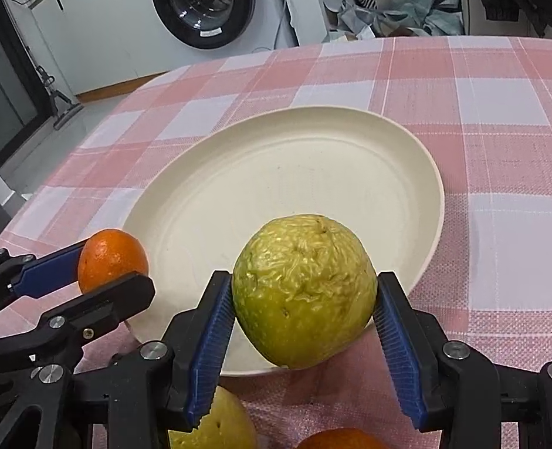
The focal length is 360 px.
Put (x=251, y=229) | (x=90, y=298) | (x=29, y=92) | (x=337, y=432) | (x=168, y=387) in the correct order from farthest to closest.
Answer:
(x=29, y=92)
(x=251, y=229)
(x=90, y=298)
(x=337, y=432)
(x=168, y=387)

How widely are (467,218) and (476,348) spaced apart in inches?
3.15

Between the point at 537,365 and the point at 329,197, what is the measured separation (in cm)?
16.0

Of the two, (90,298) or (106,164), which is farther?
(106,164)

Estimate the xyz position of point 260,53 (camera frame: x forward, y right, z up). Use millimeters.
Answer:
(481, -25, 247)

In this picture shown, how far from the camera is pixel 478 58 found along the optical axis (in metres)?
0.303

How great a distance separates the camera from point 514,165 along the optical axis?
200mm

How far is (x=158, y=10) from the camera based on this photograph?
1.378 metres

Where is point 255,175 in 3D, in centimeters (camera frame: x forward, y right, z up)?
(26.9, -1.6, 3.7)

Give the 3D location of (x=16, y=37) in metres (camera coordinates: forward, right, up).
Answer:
(1.851, -1.942, 1.293)

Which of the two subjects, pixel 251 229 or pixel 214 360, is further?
pixel 251 229

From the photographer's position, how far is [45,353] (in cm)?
11.6

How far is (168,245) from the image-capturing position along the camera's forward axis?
9.68 inches

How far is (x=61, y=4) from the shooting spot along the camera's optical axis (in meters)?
1.730

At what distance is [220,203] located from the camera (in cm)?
26.0

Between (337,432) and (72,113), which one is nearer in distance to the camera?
(337,432)

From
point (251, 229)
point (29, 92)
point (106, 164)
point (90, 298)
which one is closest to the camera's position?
point (90, 298)

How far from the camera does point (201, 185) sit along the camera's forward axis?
0.913 ft

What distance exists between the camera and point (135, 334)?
174mm

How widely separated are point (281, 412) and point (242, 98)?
0.331 metres

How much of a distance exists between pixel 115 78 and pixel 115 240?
2347 mm

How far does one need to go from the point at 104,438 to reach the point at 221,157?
0.731 feet

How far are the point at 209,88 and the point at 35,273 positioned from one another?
0.352 metres
